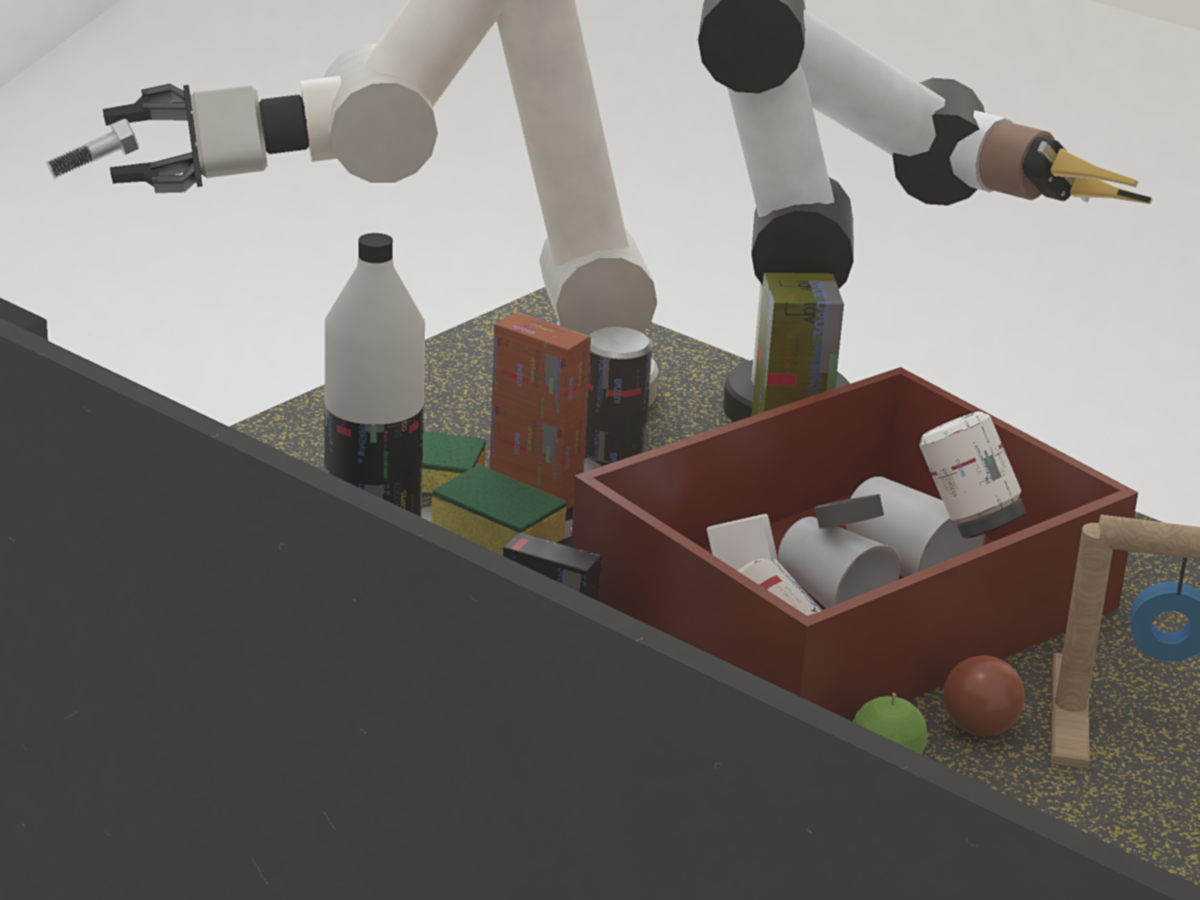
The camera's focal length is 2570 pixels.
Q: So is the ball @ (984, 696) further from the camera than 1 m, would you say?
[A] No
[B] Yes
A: [B]
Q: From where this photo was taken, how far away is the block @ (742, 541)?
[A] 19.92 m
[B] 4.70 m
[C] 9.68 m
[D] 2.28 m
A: [D]
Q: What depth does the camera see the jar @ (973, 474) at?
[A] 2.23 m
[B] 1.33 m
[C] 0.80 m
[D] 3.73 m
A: [A]
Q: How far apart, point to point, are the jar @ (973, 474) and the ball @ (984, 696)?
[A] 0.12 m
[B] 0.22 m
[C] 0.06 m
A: [B]
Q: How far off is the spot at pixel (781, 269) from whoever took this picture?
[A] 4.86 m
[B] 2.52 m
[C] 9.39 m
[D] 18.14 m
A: [B]
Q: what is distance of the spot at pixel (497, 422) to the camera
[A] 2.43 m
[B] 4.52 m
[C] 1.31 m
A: [A]
